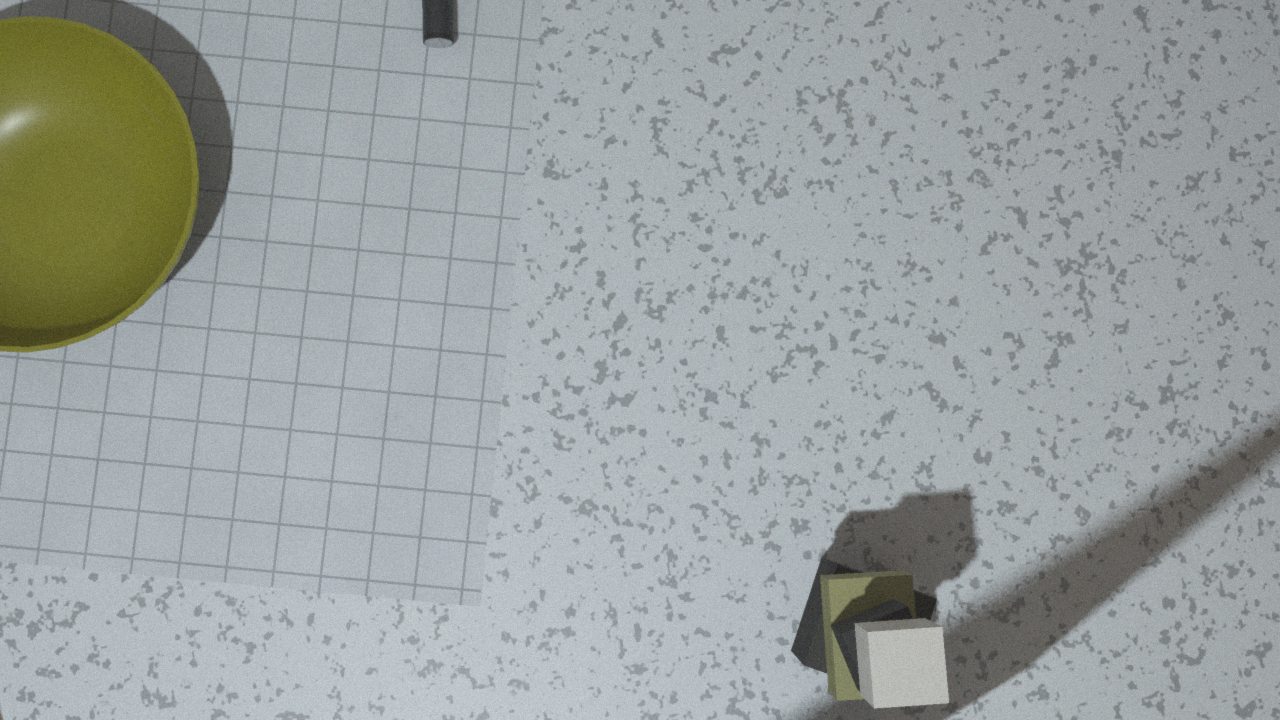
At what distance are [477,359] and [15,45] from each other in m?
0.315

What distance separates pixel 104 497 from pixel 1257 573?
668mm

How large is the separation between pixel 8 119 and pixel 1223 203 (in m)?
0.718

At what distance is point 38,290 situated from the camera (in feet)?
2.380

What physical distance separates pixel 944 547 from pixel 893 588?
0.322 feet

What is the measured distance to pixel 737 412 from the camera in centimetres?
72.9

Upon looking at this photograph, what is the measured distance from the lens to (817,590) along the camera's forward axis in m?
0.697

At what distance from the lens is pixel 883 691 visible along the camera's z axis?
0.564m

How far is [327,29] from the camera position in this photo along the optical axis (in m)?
0.748

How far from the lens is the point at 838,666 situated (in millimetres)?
633

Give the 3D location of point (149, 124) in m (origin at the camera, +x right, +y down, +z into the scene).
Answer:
(-0.285, -0.137, 0.726)

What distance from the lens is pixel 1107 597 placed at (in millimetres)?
720

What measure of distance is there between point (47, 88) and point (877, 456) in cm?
52.9

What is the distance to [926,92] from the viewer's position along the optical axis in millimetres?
747

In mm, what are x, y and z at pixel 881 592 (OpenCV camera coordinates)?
(123, 118, 636)

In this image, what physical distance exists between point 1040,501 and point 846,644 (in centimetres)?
19.1

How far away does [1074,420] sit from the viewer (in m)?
0.729

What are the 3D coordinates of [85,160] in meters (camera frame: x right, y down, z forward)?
(-0.327, -0.118, 0.737)
